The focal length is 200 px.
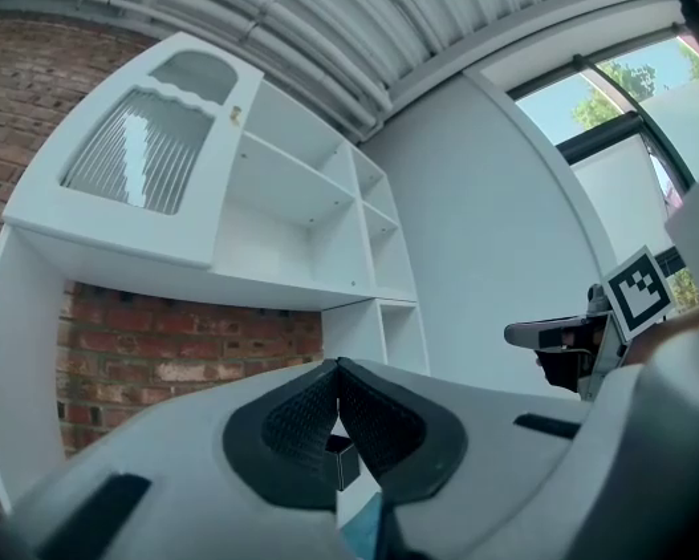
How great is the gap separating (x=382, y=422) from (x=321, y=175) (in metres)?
0.548

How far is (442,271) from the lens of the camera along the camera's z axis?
968 millimetres

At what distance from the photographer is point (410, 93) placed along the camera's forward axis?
1.092 metres

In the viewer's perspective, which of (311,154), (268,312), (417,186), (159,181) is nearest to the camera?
(159,181)

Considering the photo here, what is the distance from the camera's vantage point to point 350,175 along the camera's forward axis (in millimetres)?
637

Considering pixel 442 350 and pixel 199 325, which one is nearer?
pixel 199 325

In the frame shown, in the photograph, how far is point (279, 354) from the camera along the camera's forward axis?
59.3cm

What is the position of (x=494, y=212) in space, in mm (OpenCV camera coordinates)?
(694, -301, 825)

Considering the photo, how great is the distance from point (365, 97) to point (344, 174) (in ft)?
3.845

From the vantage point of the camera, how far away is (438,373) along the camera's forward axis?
904mm

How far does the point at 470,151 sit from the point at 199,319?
141.8 cm

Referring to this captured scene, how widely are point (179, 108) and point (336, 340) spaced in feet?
2.236

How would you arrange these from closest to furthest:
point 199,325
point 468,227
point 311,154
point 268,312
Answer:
1. point 199,325
2. point 268,312
3. point 311,154
4. point 468,227

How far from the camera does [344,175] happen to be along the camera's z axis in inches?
25.89

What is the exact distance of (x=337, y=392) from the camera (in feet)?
0.345

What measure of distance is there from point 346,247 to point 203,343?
48.3 centimetres

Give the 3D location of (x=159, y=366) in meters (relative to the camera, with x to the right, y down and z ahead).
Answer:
(-0.434, 0.218, 0.338)

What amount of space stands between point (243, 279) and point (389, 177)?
1279 mm

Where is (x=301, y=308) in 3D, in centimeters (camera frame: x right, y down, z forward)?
(-14.1, 8.7, 58.6)

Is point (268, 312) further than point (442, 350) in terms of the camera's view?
No

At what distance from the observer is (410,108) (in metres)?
1.195

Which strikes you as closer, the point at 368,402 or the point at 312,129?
the point at 368,402

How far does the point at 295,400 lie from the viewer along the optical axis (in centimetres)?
7.4
